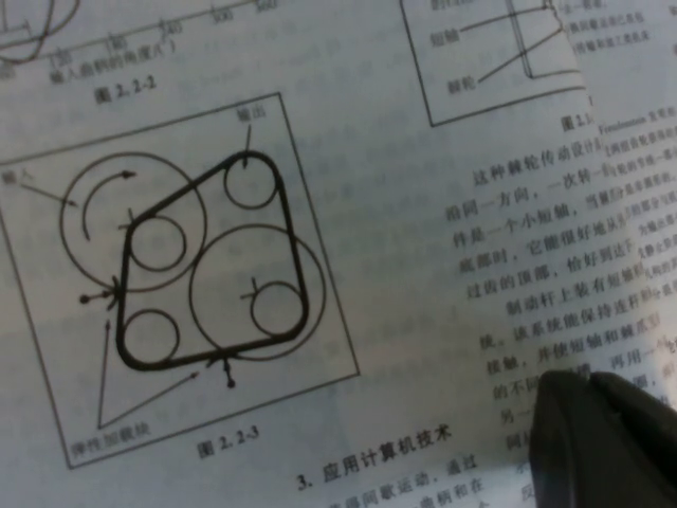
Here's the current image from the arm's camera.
Q1. Find the distance between the polygon-diagram leaf at <317, 159> and pixel <575, 449>.
A1. ~6.0 centimeters

Q2. what is distance of the polygon-diagram leaf at <317, 159> to the camera
A2. ~10.9 centimeters

Q3. In terms of depth, which comes first from the camera: pixel <575, 449> or pixel <475, 90>?
A3. Pixel <575, 449>

Q4. Give me the depth of pixel <408, 456>.
A4. ~10.9 centimeters

Q5. dist pixel <350, 320> to pixel <279, 446>?
A5. ~2.4 centimeters

Q6. Find the distance between pixel <279, 446> and the camera.
A6. ~10.6 centimeters

Q7. the camera and pixel <436, 156> less than 20 centimeters apart?
A7. Yep

